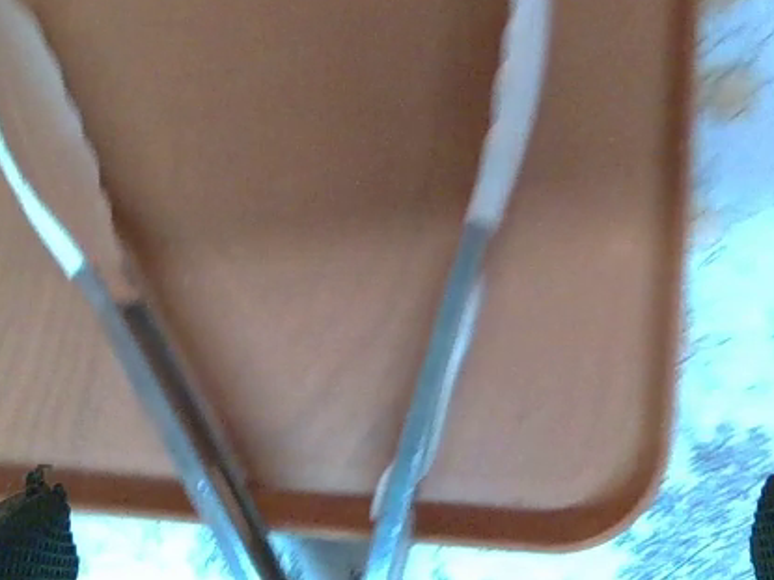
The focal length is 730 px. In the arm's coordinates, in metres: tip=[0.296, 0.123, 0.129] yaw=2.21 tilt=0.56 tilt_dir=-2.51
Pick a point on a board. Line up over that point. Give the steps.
Board: pixel (271, 47)
Where the gripper would land: (412, 429)
Offset right in the image ≈ -0.041 m
Offset up in the image ≈ 0.114 m
Image right, in the arm's axes = (cos(yaw), sin(yaw)) = (cos(2.21), sin(2.21)) = (-0.597, 0.803)
Image up, in the arm's axes = (-sin(yaw), cos(yaw)) = (-0.803, -0.597)
Move = offset right × image right + offset up × image up = -0.041 × (-0.597, 0.803) + 0.114 × (-0.803, -0.597) = (-0.067, -0.101) m
Target = tip + move = (0.296, 0.123) + (-0.067, -0.101) = (0.229, 0.022) m
Distance to move = √((-0.067)² + (-0.101)²) = 0.121 m
Lined up to begin with (within 0.02 m)? 0.121 ≥ 0.02, so no
